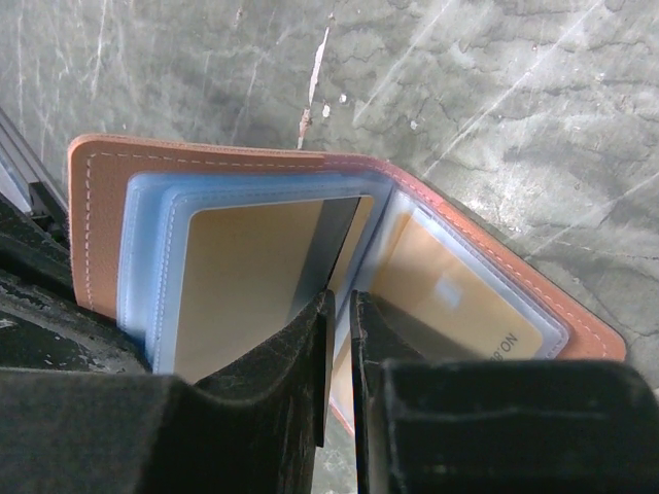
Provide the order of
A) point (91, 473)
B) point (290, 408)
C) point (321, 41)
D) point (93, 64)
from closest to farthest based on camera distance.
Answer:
1. point (91, 473)
2. point (290, 408)
3. point (321, 41)
4. point (93, 64)

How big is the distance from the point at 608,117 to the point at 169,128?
20.3cm

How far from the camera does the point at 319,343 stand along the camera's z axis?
11.2 centimetres

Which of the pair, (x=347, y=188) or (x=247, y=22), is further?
(x=247, y=22)

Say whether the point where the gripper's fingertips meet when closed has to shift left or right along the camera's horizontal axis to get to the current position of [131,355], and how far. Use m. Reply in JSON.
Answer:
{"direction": "left", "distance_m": 0.060}

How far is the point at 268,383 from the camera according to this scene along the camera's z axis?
0.248 ft

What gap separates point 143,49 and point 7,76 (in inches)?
12.14

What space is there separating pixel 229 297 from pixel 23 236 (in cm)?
6.0

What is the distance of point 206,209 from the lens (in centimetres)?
10.7

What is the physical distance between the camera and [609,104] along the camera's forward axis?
3.53 inches

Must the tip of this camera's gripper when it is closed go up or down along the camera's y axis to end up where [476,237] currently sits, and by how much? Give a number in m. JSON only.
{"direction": "up", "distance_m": 0.021}

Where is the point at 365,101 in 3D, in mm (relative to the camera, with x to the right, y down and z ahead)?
(11, -45, 137)

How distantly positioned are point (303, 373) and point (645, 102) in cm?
8.6

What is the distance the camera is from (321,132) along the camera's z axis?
0.154 m

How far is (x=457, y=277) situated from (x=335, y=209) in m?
0.040

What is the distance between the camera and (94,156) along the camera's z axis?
10.0cm

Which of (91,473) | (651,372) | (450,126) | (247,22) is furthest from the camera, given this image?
(247,22)

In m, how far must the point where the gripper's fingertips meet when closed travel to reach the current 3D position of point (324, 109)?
0.064

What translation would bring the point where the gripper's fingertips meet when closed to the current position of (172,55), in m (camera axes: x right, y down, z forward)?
(-0.079, -0.109, 0.066)

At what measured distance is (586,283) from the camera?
101 mm

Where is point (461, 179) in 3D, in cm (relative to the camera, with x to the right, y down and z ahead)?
(3.6, -1.8, 11.9)

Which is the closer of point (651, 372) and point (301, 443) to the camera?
point (301, 443)

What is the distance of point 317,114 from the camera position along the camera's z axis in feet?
0.503

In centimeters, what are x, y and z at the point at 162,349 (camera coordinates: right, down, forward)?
(-4.7, 2.9, 13.1)

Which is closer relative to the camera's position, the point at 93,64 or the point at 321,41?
the point at 321,41

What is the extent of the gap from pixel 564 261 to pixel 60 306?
13.1 centimetres

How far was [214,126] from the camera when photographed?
0.202 metres
